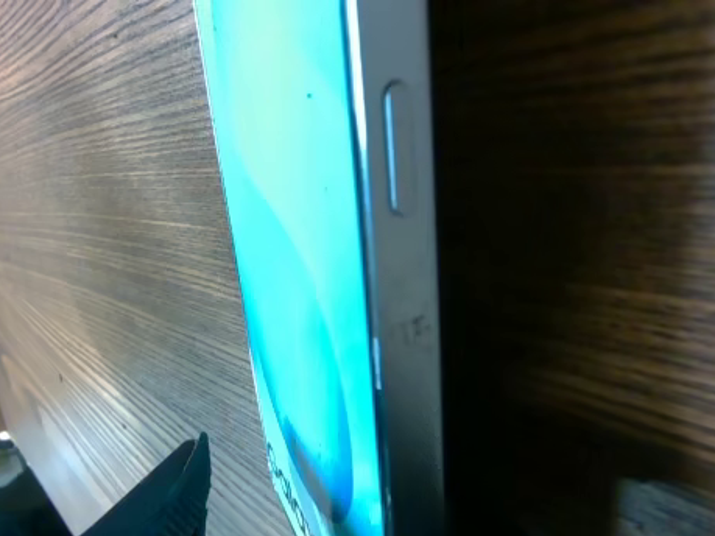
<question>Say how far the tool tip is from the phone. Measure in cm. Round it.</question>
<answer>4 cm</answer>
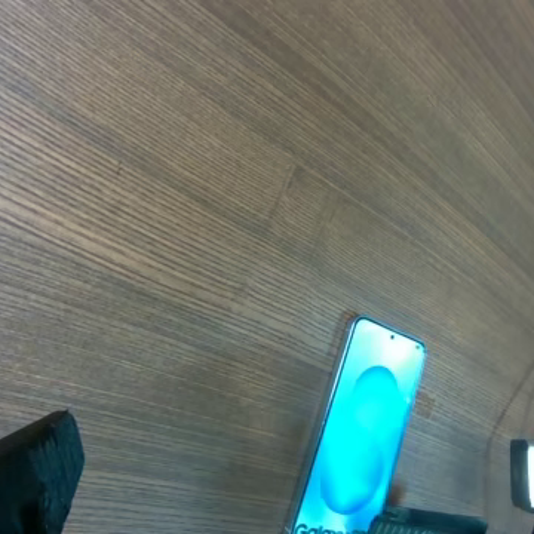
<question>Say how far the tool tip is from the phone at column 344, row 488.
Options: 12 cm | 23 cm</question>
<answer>23 cm</answer>
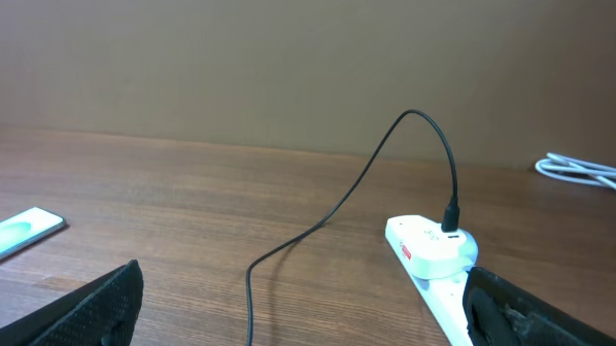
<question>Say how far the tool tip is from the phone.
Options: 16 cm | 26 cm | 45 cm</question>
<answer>45 cm</answer>
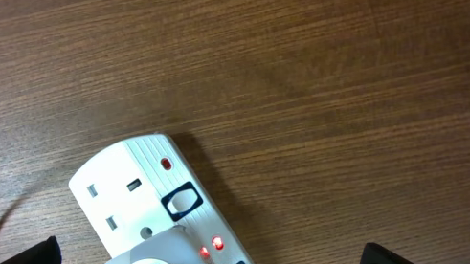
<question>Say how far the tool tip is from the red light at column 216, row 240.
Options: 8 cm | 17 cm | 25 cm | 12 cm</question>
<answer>8 cm</answer>
